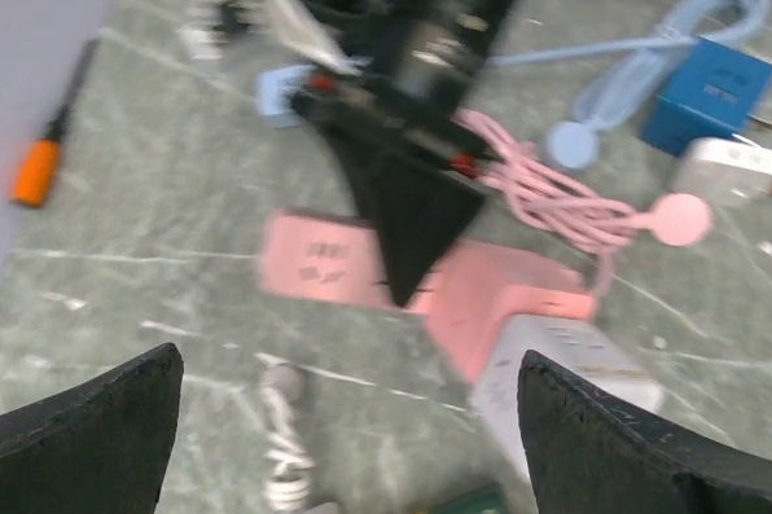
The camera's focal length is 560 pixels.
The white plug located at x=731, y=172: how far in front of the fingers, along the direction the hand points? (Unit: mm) roughly 220 millimetres
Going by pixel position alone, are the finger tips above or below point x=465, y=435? above
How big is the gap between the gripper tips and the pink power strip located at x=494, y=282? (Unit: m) roughly 0.149 metres
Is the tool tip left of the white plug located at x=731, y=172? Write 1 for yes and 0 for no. 1
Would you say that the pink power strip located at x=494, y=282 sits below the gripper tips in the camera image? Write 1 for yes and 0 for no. 0
